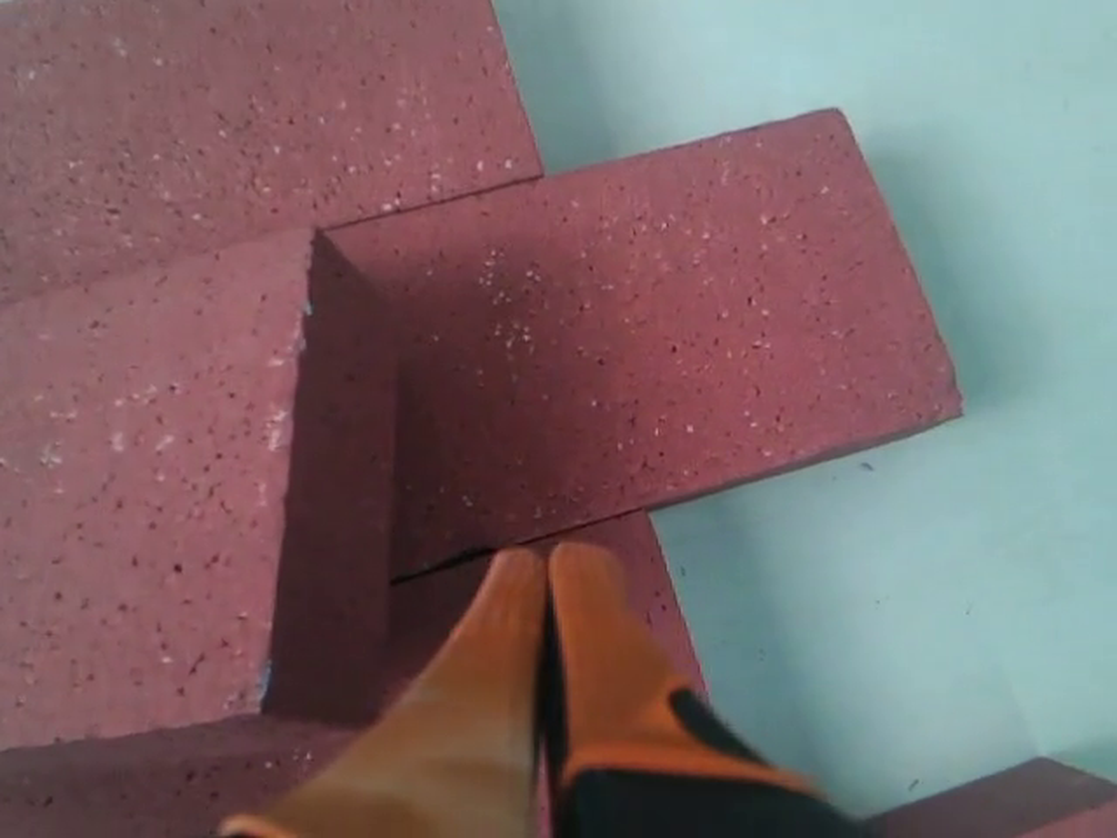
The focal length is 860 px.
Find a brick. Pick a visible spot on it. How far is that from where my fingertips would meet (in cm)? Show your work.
Where the fingertips would meet: at (551, 611), depth ≈ 12.0 cm
Brick: at (650, 330), depth ≈ 28.4 cm
Ahead = object depth − fingertip depth = 28.4 − 12.0 = 16.4 cm
Right of the fingertips ≈ 3.2 cm
Down from the fingertips ≈ -4.9 cm
Distance = √(ahead² + right² + down²) = √(16.4² + 3.2² + (-4.9)²) = 17.4 cm
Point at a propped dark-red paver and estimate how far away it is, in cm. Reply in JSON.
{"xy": [164, 501], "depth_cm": 19.0}
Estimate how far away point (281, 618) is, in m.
0.172
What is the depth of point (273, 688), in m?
0.165
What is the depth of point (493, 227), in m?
0.291
